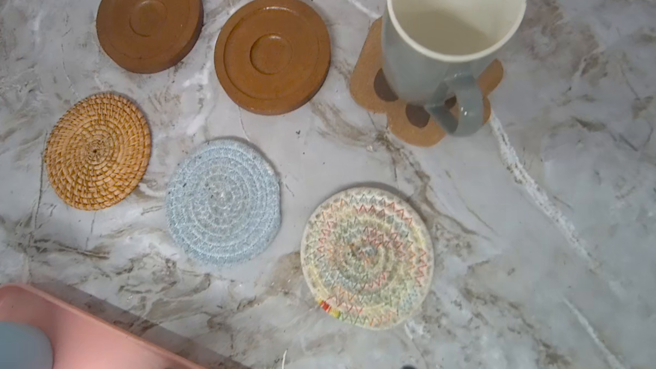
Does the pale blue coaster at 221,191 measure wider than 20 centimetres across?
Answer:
No
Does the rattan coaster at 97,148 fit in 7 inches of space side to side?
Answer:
Yes
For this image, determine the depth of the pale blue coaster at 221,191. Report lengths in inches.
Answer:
Around 12.8 inches.
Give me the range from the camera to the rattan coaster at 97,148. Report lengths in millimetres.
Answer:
The camera is 352 millimetres from the rattan coaster at 97,148.
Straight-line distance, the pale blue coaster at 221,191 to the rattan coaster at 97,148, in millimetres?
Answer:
Approximately 132 millimetres.
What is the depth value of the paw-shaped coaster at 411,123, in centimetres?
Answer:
That's 31.4 centimetres.
